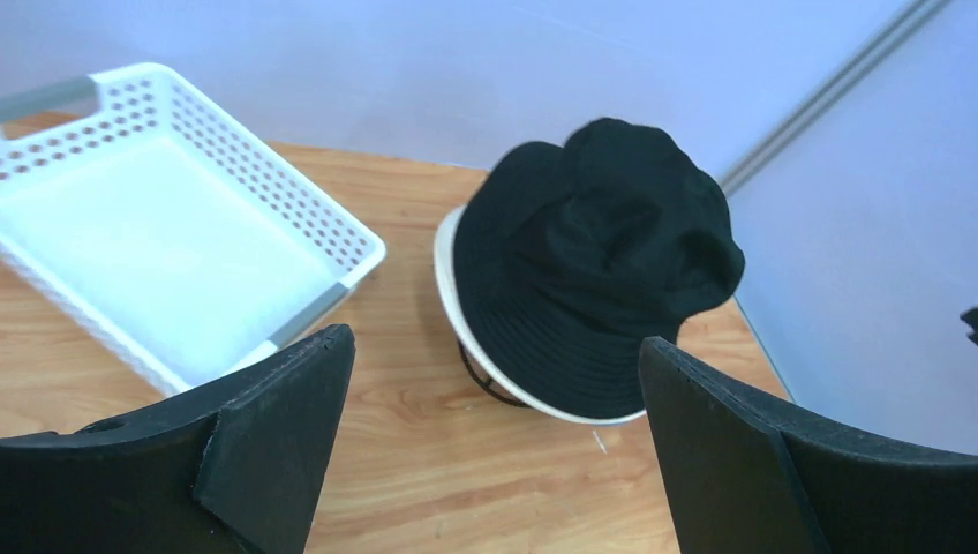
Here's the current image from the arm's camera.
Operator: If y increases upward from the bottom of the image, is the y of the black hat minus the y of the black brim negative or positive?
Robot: Positive
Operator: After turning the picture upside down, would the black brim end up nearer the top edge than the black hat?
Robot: Yes
